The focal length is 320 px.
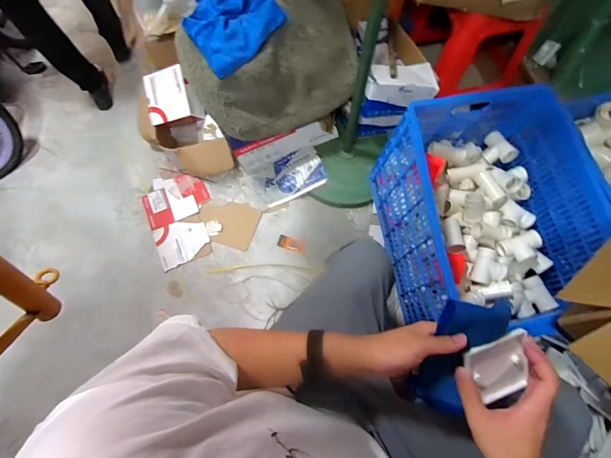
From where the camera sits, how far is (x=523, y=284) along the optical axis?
1.049 meters

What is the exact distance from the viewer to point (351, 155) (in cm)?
133.5

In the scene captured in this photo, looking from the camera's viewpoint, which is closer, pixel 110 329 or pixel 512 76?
pixel 110 329

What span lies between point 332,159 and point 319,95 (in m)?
0.273

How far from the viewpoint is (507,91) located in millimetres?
1094

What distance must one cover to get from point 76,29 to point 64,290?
131.5 centimetres

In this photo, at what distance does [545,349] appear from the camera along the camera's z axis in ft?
2.862

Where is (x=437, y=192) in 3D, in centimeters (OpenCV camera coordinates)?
(43.9, -11.7, 110.0)

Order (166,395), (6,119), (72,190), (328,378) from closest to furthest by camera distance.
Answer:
(166,395) < (328,378) < (6,119) < (72,190)

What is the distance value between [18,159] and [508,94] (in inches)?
74.47

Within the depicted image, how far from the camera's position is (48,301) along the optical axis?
694 mm

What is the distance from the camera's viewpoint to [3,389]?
0.973 meters

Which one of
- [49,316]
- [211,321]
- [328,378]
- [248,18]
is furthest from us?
[211,321]

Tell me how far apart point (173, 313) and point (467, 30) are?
4.538ft

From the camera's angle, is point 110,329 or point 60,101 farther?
point 60,101

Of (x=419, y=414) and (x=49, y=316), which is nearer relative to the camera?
(x=419, y=414)

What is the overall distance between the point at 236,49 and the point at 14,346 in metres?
1.250

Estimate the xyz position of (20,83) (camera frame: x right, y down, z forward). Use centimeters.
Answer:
(-137.2, -69.7, 153.0)

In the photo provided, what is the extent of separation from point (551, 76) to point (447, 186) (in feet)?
2.114

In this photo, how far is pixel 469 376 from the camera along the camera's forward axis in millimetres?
386

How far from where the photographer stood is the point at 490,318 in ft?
1.267

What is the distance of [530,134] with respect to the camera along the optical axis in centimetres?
107.7

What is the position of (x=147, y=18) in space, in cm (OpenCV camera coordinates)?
(-56.5, -74.8, 116.5)
